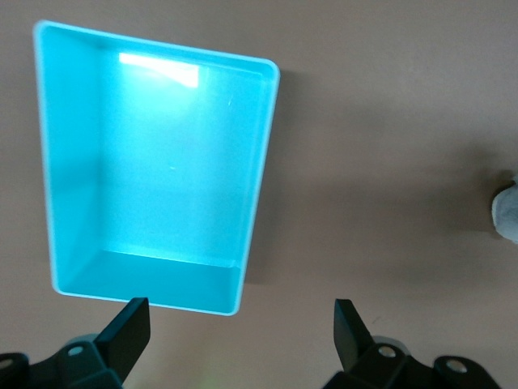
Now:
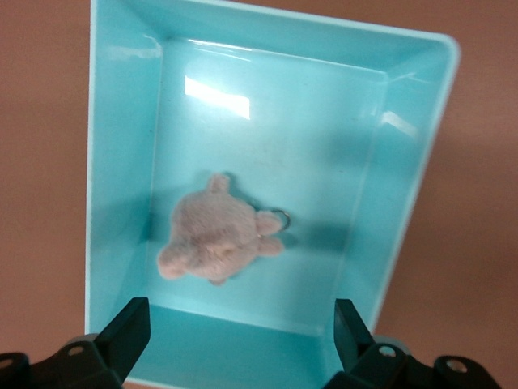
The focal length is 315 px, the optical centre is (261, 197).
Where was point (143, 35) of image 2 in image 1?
[78, 48]
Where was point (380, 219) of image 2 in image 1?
[254, 177]
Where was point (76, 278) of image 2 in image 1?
[42, 233]
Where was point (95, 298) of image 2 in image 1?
[57, 240]
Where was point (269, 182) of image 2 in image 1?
[185, 154]
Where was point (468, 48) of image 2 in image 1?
[317, 56]
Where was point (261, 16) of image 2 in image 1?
[155, 45]
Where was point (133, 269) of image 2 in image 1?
[87, 222]
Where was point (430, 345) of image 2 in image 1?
[312, 270]
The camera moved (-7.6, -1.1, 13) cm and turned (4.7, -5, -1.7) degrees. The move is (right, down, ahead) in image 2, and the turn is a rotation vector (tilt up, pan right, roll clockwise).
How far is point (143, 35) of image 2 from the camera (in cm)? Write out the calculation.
Same point in image 1: (78, 48)
Lens distortion: small
Corrected for the turn = (78, 48) rotated by (-4.7, 5, 1.7) degrees = (122, 80)
Parallax in y = 80 - 35 = 45 px
Pixels from centre = 80 - 197 = -117 px
Depth = (focal length * move down - pixels from centre * move ahead) / parallax = (315 * (-1.1) - (-117) * 13) / 45 = (-346.5 - (-1521)) / 45 = 1174.5 / 45 = 26.1 cm
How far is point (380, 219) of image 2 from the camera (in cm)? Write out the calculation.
Same point in image 1: (254, 177)
Lens distortion: small
Corrected for the turn = (254, 177) rotated by (-4.7, 5, 1.7) degrees = (282, 203)
Parallax in x = 282 - 380 = -98 px
Pixels from centre = 282 - 261 = 21 px
Depth = (focal length * move right - pixels from centre * move ahead) / parallax = (315 * (-7.6) - 21 * 13) / (-98) = (-2394 - 273) / (-98) = -2667 / (-98) = 27.2 cm
